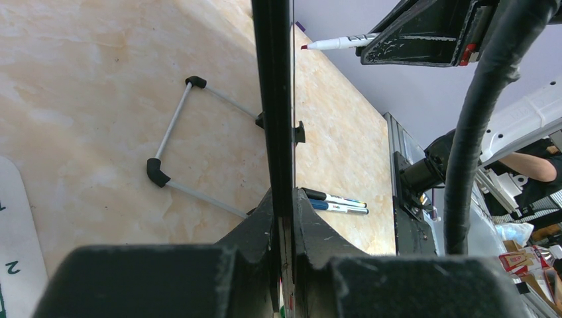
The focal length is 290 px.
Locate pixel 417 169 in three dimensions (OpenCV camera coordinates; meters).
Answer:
(0.273, 0.023, 0.591)

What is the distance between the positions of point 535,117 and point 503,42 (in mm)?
535

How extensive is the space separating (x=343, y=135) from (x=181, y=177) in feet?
1.203

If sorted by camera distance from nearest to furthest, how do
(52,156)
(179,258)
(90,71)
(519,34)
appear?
(179,258) → (519,34) → (52,156) → (90,71)

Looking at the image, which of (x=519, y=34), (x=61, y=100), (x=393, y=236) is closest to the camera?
(x=519, y=34)

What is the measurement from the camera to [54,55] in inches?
9.16

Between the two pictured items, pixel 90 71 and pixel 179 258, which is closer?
pixel 179 258

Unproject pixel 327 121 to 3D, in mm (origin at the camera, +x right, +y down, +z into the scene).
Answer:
(78, -70, 536)

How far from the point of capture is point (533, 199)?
1.348 meters

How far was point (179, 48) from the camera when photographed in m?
0.349

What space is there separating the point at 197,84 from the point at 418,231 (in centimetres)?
46.3

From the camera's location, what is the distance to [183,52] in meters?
0.351

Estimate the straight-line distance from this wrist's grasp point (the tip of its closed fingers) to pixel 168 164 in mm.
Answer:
145

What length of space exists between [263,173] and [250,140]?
4.6 cm

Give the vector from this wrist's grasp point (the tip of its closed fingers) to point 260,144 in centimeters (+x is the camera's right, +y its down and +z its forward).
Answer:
(-3.1, -3.8, 20.8)

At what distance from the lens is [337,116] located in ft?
1.917

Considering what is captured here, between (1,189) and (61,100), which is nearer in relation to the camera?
(1,189)

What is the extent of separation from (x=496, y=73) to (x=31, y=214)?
23.4 centimetres

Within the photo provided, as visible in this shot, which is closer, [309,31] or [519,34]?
[519,34]

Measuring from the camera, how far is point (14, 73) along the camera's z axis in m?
0.205

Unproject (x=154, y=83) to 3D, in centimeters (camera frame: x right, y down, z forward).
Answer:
(-13.4, -7.7, 29.1)

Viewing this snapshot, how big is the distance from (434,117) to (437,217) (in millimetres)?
357

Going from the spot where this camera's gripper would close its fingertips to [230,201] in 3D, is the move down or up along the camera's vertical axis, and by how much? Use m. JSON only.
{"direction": "down", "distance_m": 0.021}

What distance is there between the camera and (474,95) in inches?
3.16

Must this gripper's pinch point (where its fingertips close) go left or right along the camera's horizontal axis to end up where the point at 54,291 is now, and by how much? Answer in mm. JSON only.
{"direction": "left", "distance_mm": 25}

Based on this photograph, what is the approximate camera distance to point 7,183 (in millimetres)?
169

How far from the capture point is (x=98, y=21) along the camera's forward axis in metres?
0.285
